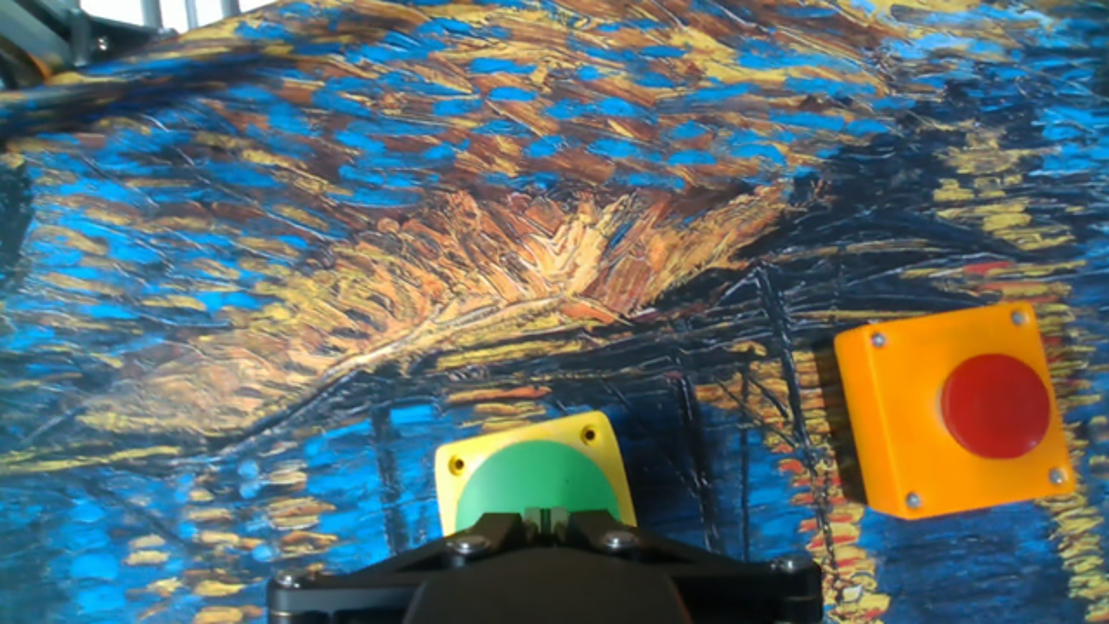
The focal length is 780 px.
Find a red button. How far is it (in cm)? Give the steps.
Location: (959, 413)
Opposite edges: (941, 406), (1049, 406)
Span in pixels = 1049 - 941 = 108 px
Actual span ~ 4.0 cm
Distance = focal length * actual span / span in pixels = 780 * 4.0 / 108 = 28.9 cm
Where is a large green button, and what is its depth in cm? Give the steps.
Location: (520, 477)
Opposite edges: (465, 487), (605, 478)
Span in pixels = sqrt((605 - 465)**2 + (487 - 478)**2) = 140 px
Actual span ~ 5.1 cm
Distance = focal length * actual span / span in pixels = 780 * 5.1 / 140 = 28.4 cm
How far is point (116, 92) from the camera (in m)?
0.37
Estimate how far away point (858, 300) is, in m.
0.38
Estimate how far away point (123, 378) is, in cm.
37.3
